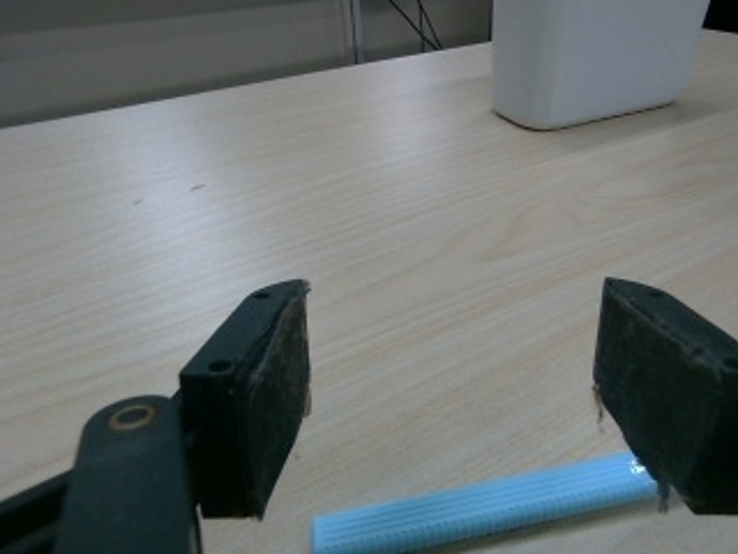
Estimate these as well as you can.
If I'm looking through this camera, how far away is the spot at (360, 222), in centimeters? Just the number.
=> 26.9
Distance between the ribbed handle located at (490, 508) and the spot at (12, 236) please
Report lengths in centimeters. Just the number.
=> 28.1
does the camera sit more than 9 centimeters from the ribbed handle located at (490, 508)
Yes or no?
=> yes
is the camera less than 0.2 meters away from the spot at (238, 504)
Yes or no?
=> yes
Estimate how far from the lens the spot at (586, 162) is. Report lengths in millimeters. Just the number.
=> 318
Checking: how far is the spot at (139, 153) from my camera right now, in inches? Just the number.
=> 14.9
